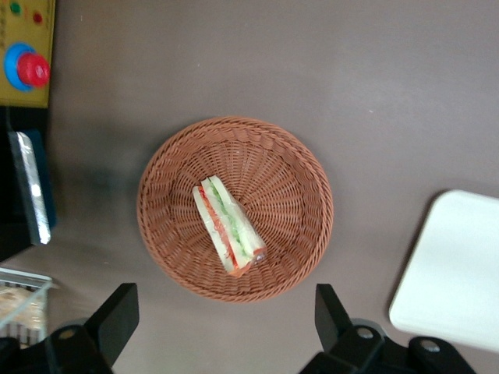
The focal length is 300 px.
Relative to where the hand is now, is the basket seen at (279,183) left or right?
Right
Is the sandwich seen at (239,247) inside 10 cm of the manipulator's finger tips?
No
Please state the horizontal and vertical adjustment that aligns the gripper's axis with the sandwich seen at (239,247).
Left: 0.2 cm, down: 6.1 cm
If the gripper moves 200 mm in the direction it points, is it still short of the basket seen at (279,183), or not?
Yes
